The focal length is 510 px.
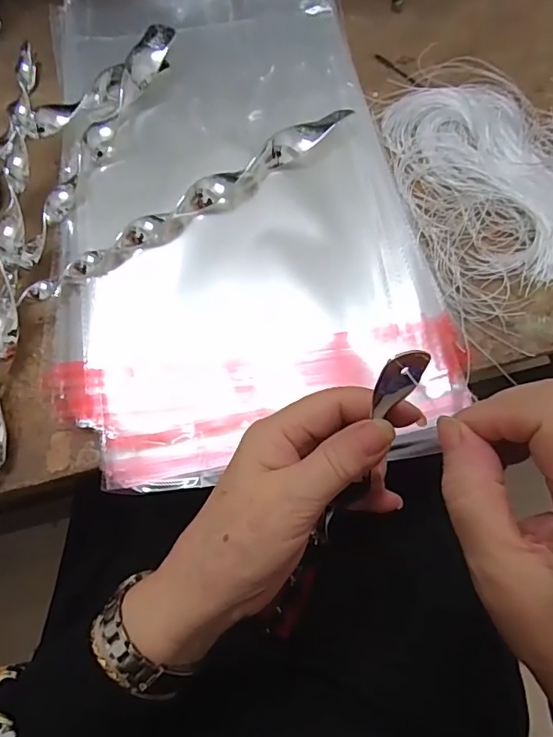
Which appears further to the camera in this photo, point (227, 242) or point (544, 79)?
point (544, 79)

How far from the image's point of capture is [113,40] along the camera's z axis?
17.70 inches

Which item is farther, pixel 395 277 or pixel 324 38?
pixel 324 38

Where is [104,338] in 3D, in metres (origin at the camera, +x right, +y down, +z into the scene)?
(-0.113, -0.020, 0.332)

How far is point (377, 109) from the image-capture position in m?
0.428

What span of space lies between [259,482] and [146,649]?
8.9cm

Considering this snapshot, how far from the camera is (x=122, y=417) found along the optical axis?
12.57 inches

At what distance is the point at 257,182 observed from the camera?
0.400 metres

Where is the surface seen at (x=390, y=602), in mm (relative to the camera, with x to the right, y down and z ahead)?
(84, 173, 376)

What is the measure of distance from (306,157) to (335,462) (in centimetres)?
27.2

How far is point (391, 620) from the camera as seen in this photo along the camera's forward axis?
37.1cm

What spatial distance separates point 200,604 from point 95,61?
44.2 cm

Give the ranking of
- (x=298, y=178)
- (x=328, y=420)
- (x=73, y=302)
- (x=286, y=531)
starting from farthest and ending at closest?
(x=298, y=178) > (x=73, y=302) > (x=328, y=420) > (x=286, y=531)

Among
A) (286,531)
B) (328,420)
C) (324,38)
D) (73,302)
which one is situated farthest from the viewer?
(324,38)

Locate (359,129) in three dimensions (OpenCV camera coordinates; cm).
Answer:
(6.4, -18.5, 40.4)

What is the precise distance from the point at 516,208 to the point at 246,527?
0.312m

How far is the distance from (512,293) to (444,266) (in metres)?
0.049

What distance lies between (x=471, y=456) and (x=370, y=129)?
30.5 cm

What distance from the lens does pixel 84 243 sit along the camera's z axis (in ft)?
1.166

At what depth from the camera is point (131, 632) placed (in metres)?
0.223

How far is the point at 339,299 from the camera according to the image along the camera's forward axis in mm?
351

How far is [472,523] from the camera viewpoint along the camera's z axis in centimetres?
18.9

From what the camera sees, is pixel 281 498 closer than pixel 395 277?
Yes
